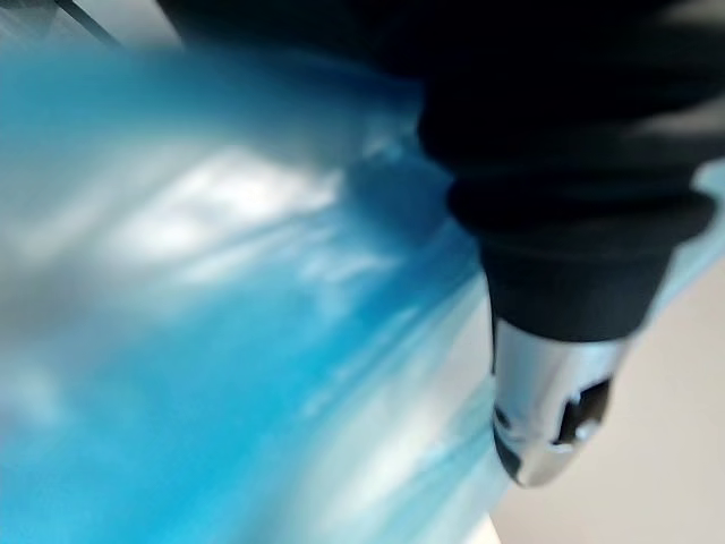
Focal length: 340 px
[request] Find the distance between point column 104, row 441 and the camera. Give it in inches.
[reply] ~6.9 inches
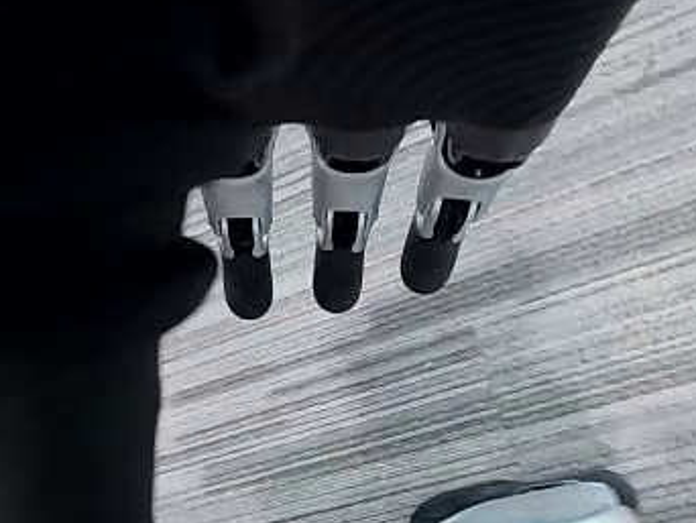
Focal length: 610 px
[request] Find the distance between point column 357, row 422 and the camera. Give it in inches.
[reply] ~22.1 inches
